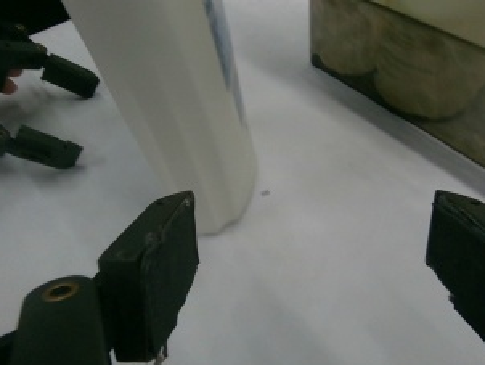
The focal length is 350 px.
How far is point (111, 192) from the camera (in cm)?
24.8
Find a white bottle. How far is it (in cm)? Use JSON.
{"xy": [158, 44], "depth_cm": 13.8}
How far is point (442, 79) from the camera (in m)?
0.222
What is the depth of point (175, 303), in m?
0.080
